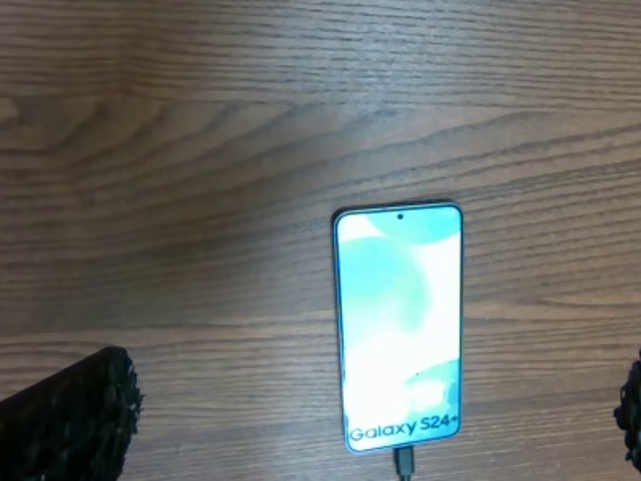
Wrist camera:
<question>Is the phone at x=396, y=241 less than 9 cm from where the fingers end? (Y/N)</question>
<answer>N.</answer>
